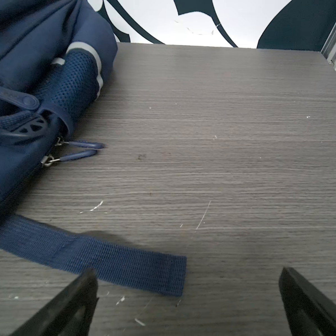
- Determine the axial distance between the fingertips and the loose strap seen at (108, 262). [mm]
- Estimated 30 mm.
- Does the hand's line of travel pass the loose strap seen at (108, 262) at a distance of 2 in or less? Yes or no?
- No.
